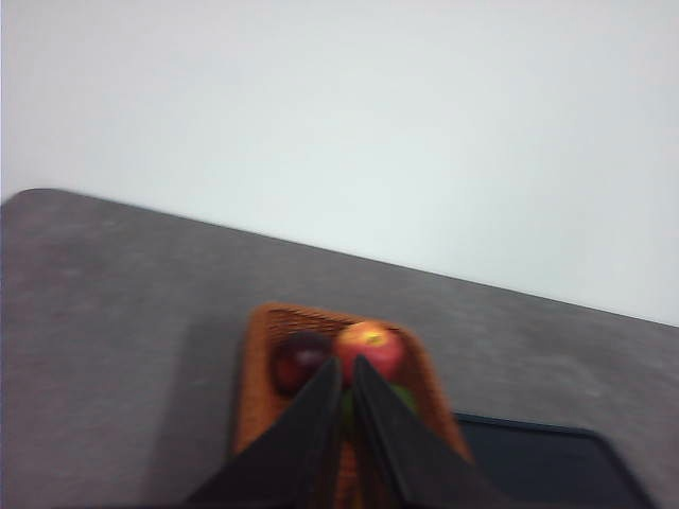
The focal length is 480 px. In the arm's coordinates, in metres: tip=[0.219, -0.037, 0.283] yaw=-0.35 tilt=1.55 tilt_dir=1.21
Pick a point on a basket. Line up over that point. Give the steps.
Basket: pixel (266, 330)
Where the gripper would land: below the picture
Offset right in the picture: about -0.028 m
Offset up in the picture: about 0.324 m
Picture right, in the arm's axes = (cos(yaw), sin(yaw)) = (cos(-0.35), sin(-0.35)) = (0.939, -0.343)
Picture up, in the arm's axes = (-sin(yaw), cos(yaw)) = (0.343, 0.939)
Move = offset right * picture right + offset up * picture up = -0.028 * (0.939, -0.343) + 0.324 * (0.343, 0.939) = (0.085, 0.314) m
Target = tip + move = (0.219, -0.037) + (0.085, 0.314) = (0.304, 0.277) m
Length of the move = sqrt(0.085^2 + 0.314^2) = 0.325 m
Lined up before moving (within 0.02 m)? 0.325 >= 0.02, so no
